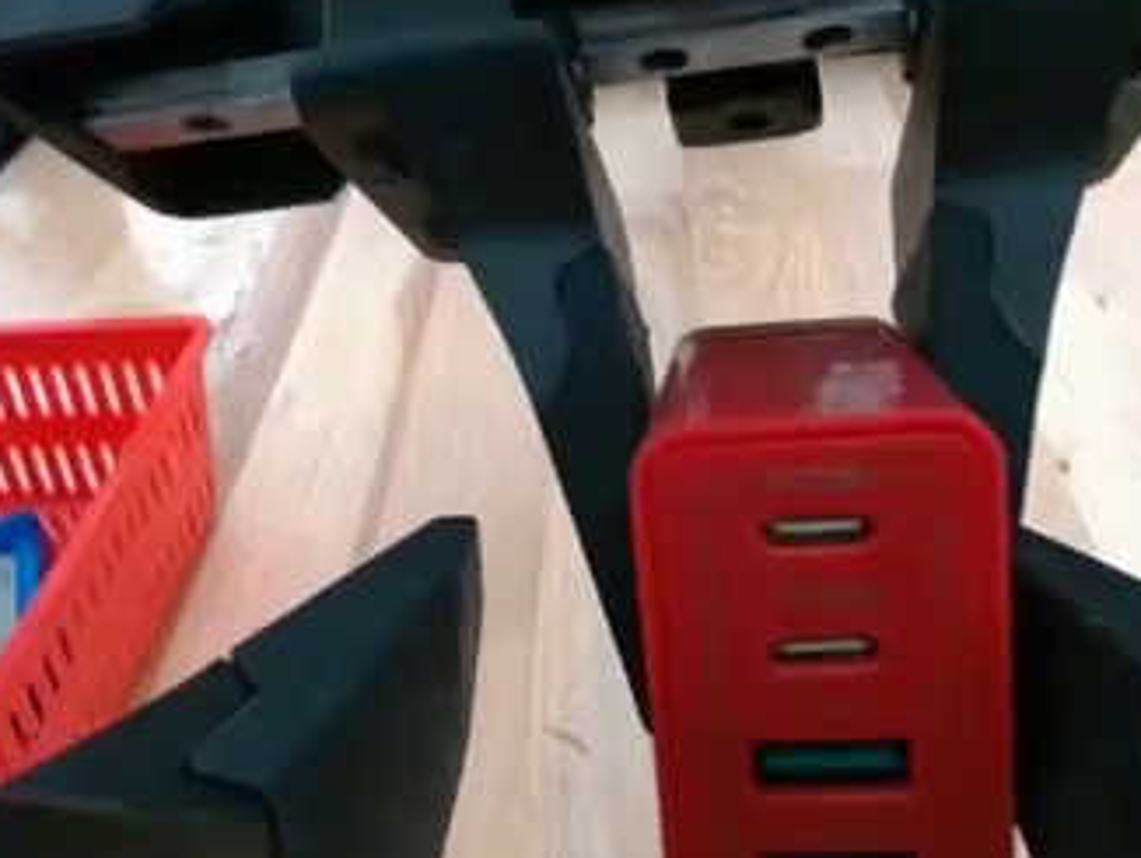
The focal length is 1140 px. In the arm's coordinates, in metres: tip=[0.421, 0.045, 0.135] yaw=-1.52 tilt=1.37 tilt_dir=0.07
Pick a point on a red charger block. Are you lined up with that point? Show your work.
Red charger block: at (827, 649)
Spot straight below the gripper: (713, 560)
Offset right in the picture ≈ 0.007 m
Offset up in the picture ≈ -0.021 m
Picture right, in the arm's axes = (cos(yaw), sin(yaw)) = (cos(-1.52), sin(-1.52)) = (0.051, -0.999)
Picture up, in the arm's axes = (-sin(yaw), cos(yaw)) = (0.999, 0.051)
Move = offset right × picture right + offset up × picture up = 0.007 × (0.051, -0.999) + (-0.021) × (0.999, 0.051) = (-0.021, -0.008) m
New position = tip + move = (0.421, 0.045) + (-0.021, -0.008) = (0.400, 0.037) m
Length of the move = √((-0.021)² + (-0.008)²) = 0.022 m
Lined up (within 0.02 m)? 0.022 ≥ 0.02, so no
